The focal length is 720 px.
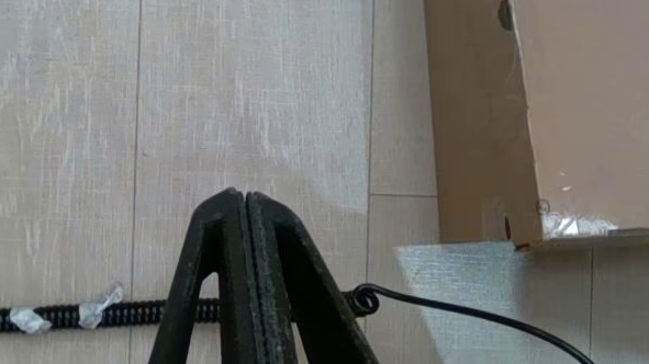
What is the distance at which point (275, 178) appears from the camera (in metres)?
0.62

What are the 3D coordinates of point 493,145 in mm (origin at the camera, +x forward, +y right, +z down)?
(578, 123, -26)

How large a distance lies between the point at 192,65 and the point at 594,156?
316mm

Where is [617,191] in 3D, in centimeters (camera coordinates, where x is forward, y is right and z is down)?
(53.0, 19.3, 0.8)

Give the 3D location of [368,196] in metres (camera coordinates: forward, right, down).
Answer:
(0.645, 0.034, 0.014)

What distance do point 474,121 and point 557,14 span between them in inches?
3.84

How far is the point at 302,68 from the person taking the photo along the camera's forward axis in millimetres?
634

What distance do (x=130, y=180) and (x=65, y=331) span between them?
14.5cm

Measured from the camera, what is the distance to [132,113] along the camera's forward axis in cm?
60.1

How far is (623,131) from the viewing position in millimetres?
541

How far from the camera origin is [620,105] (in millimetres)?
544

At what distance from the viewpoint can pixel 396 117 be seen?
2.175 ft

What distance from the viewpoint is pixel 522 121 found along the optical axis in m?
0.54

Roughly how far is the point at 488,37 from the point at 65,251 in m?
0.38

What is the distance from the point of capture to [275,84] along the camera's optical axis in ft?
2.06

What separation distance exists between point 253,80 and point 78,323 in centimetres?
25.9

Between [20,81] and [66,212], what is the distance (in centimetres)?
11.9

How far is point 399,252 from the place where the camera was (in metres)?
0.66
